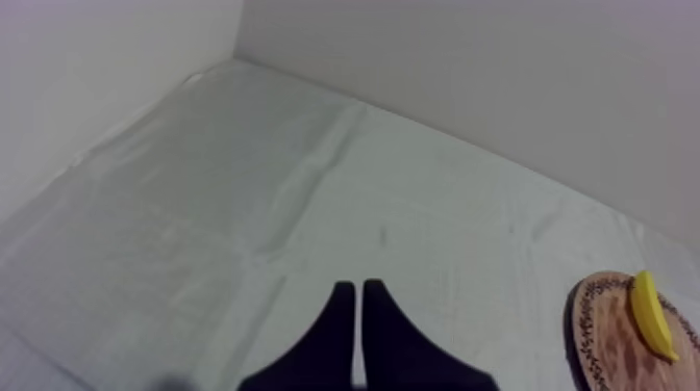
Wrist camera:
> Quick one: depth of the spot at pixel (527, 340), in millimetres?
It's 357 mm away.
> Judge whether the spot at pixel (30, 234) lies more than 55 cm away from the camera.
No
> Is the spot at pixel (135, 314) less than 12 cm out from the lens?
No
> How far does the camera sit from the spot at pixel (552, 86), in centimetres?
58.5 cm, roughly.
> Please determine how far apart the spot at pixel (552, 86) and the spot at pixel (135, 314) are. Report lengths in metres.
Approximately 0.651 m.
